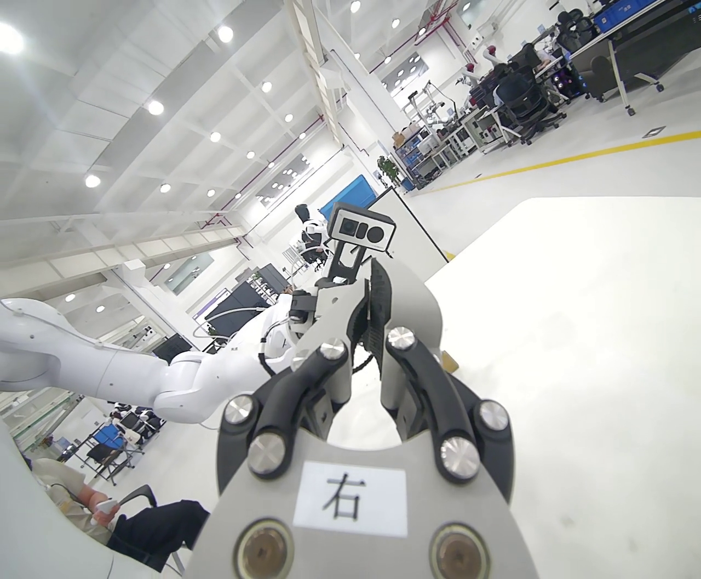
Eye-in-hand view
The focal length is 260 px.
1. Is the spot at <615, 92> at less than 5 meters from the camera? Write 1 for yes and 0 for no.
1
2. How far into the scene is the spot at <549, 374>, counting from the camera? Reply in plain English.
0.26 meters or so.
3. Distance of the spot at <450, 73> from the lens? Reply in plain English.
Roughly 5.91 meters.
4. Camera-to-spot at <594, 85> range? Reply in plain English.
2.66 meters or so.
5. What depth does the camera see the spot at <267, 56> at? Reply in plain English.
About 4.13 meters from the camera.
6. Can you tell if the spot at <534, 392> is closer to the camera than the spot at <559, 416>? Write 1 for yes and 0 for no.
0
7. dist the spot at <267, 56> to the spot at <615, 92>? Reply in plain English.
They're about 4.85 meters apart.
